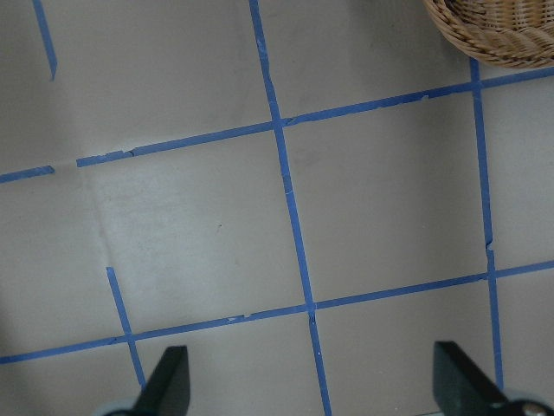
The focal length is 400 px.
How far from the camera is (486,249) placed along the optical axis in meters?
0.509

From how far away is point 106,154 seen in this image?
487 mm

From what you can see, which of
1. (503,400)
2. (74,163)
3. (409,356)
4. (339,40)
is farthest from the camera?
(409,356)

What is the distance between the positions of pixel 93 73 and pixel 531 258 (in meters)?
0.584

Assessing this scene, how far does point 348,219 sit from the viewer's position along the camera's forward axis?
50.2cm

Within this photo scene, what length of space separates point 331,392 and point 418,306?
0.168 m

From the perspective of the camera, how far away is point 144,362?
1.790 ft

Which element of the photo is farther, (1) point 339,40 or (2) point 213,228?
(2) point 213,228

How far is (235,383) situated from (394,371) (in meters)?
0.218

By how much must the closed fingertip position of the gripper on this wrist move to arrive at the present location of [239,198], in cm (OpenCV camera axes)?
(-6.0, -7.0, 33.7)

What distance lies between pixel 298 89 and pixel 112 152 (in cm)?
23.4

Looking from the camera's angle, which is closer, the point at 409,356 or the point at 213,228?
the point at 213,228

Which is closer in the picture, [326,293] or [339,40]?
[339,40]

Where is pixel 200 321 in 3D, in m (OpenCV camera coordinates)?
(-0.104, 0.150, 0.532)

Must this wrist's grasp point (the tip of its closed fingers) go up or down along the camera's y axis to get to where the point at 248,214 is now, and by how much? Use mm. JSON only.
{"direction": "up", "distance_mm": 50}

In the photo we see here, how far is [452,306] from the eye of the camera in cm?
52.6

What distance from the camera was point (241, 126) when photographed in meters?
0.479

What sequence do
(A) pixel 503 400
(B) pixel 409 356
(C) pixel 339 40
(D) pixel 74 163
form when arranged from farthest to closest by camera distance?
(B) pixel 409 356 → (D) pixel 74 163 → (C) pixel 339 40 → (A) pixel 503 400

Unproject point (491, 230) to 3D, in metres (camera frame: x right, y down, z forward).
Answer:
(0.266, 0.029, 0.504)

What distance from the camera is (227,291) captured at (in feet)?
1.716

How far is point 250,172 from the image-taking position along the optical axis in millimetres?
490

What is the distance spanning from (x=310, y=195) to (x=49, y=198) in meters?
0.323

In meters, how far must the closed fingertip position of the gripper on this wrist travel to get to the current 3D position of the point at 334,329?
0.392

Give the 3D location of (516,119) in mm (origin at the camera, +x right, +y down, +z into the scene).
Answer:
(281, -105, 475)

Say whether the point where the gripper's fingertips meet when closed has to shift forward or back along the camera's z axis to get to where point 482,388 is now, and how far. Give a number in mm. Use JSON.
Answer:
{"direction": "back", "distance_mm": 48}

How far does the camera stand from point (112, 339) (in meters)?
0.538

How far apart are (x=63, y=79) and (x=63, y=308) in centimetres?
29.0
